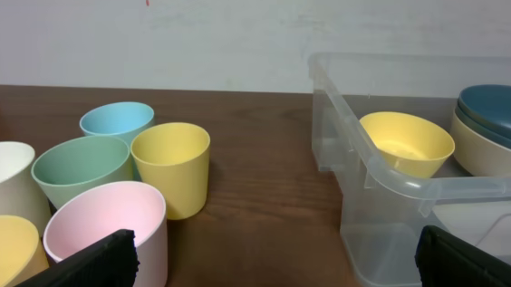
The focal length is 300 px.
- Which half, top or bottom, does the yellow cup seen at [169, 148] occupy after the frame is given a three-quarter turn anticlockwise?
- top
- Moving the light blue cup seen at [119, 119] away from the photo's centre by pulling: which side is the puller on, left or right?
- left
